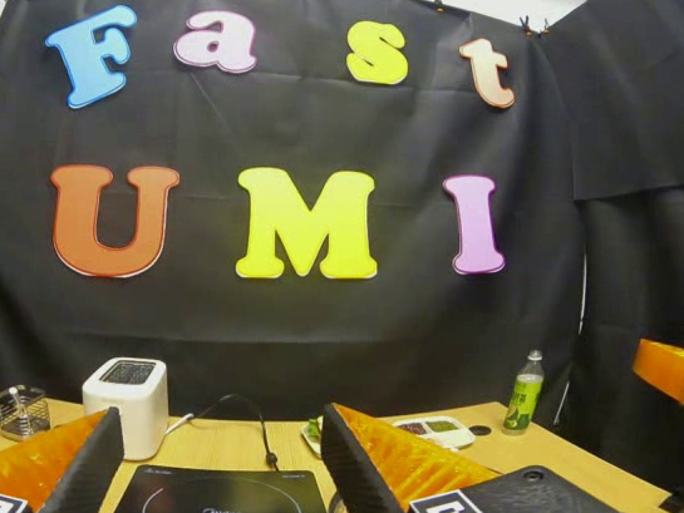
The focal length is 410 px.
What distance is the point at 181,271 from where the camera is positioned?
2.766 feet

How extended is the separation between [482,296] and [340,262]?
409mm

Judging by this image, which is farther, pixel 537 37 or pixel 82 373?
pixel 537 37

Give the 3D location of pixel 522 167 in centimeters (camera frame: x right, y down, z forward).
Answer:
(57.1, -29.1, 112.4)

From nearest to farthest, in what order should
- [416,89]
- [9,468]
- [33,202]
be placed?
[9,468], [33,202], [416,89]

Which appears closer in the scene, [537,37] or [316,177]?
[316,177]

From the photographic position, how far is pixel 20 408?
18.67 inches

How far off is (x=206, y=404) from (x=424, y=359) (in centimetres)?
55.0

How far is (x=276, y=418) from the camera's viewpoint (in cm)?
89.7

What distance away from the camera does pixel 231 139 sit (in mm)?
882

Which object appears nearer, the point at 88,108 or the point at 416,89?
the point at 88,108

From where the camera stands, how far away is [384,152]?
1008 millimetres

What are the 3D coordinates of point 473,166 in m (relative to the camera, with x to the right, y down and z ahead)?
(0.385, -0.277, 1.073)

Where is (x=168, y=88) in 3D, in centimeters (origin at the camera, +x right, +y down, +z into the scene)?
(-40.2, -47.3, 83.4)

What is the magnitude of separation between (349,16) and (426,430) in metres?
1.21

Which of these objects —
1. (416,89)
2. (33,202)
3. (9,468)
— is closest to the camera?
(9,468)

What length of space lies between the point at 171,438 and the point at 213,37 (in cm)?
107.8

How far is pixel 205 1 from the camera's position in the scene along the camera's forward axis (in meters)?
0.86

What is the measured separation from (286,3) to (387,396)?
1.24 meters

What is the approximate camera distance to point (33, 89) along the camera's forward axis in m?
0.71

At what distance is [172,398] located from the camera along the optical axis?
827 mm

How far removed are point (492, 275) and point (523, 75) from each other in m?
0.76

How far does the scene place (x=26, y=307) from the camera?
2.336 feet
